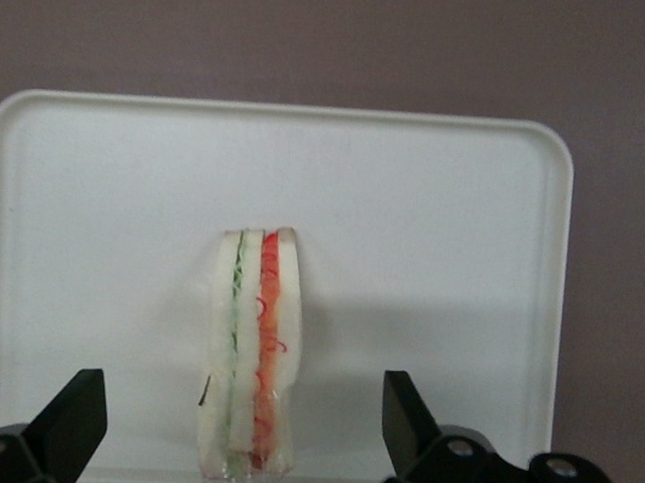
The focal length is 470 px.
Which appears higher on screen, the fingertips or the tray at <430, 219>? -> the tray at <430, 219>
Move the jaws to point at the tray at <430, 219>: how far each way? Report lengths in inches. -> 4 right, 1 up
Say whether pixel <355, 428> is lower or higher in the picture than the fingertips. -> lower
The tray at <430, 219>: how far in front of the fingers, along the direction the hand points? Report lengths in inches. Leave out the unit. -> 6
